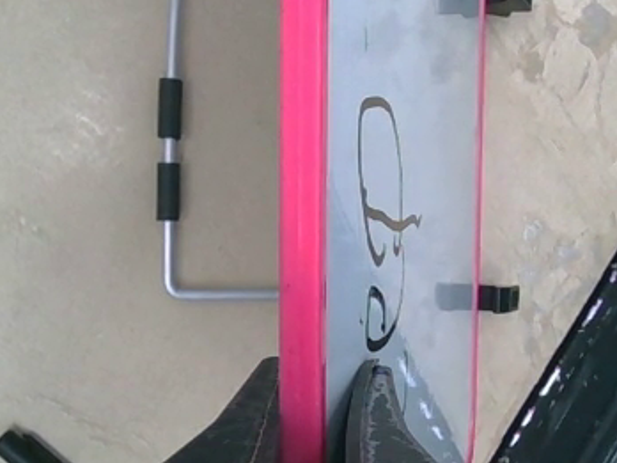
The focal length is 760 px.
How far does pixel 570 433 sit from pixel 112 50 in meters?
0.307

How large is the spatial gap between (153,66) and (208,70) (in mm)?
24

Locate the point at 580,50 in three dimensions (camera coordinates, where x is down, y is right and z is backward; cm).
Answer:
(-9.8, 14.8, -40.5)

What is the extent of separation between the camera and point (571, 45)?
403 mm

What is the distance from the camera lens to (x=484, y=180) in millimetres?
394

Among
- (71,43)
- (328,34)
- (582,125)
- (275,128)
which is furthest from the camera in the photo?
(582,125)

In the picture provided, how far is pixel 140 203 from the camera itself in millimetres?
346

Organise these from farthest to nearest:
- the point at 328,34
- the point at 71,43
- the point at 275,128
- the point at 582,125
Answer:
the point at 582,125 > the point at 275,128 > the point at 71,43 > the point at 328,34

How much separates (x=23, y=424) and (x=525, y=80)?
0.295 meters

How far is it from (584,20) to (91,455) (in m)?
0.332

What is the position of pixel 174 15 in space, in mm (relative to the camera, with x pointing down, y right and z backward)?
(-96, -59, -344)

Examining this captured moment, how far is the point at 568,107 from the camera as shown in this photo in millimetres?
405

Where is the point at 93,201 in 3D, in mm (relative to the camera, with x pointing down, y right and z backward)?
(-13, -93, -340)

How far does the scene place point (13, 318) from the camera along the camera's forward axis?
1.098 ft

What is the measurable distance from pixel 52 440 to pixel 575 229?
0.934ft

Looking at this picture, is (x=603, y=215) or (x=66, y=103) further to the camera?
(x=603, y=215)

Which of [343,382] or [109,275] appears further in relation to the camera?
[109,275]

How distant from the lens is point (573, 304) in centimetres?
41.2

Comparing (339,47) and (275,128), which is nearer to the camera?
(339,47)

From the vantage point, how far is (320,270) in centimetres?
10.8

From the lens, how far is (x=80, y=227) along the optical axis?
1.115 feet

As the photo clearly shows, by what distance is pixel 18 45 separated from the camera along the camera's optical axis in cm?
33.0

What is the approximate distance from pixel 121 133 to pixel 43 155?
34mm
